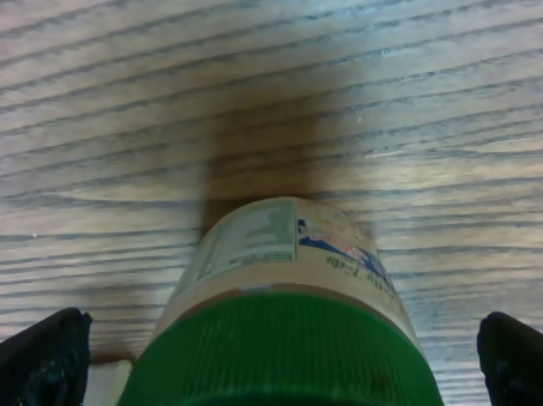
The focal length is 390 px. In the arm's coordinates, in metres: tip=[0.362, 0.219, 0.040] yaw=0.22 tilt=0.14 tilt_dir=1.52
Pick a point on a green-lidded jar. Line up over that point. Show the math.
Green-lidded jar: at (285, 332)
Where the gripper would land: (289, 248)
Gap right in the image ≈ -0.001 m
Gap up in the image ≈ 0.021 m, after correcting for the viewing angle (in raw pixels, the point is below the landing spot)
Image right, in the arm's axes = (cos(yaw), sin(yaw)) = (cos(0.22), sin(0.22)) = (0.976, 0.218)
Image up, in the arm's axes = (-sin(yaw), cos(yaw)) = (-0.218, 0.976)
Move = gap right · image right + gap up · image up = -0.001 · (0.976, 0.218) + 0.021 · (-0.218, 0.976) = (-0.006, 0.020) m
New position = tip + move = (0.362, 0.219) + (-0.006, 0.020) = (0.356, 0.239) m
Length of the move = √((-0.006)² + 0.020²) = 0.021 m
Lined up to begin with (within 0.02 m)? 0.021 ≥ 0.02, so no
